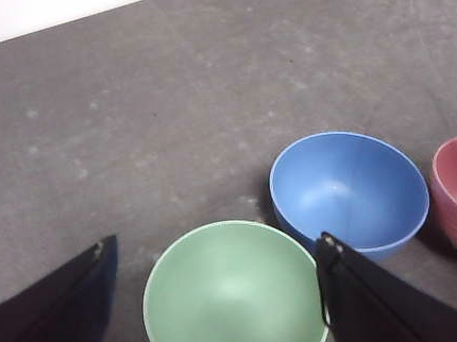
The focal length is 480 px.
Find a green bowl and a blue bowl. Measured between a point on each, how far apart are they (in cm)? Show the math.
Green bowl: pixel (236, 327), depth ≈ 44.1 cm
Blue bowl: pixel (344, 184), depth ≈ 53.3 cm
Difference across the image ≈ 17.6 cm
Depth difference = 53.3 - 44.1 = 9.2 cm
Total distance = sqrt(difference across the image^2 + depth difference^2) = sqrt(17.6^2 + 9.2^2) = 19.9 cm
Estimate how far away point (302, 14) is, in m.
0.801
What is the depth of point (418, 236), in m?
0.504
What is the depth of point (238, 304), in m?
0.454
